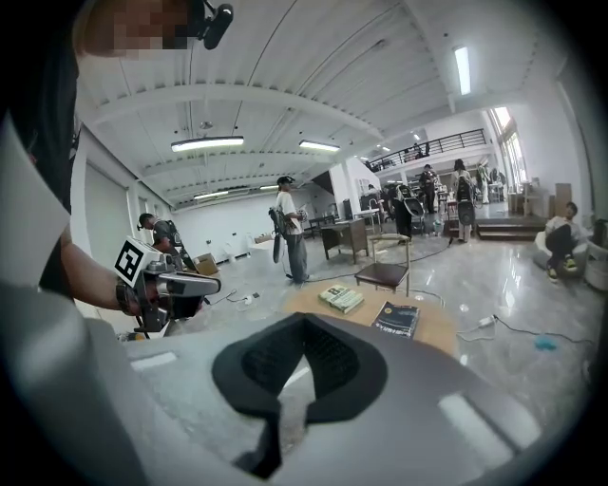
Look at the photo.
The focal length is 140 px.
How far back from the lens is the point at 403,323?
I'd say 0.49 m.
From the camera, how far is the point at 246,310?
I'd estimate 1.78 m.
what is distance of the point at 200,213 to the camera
Roughly 4.74 m from the viewpoint.
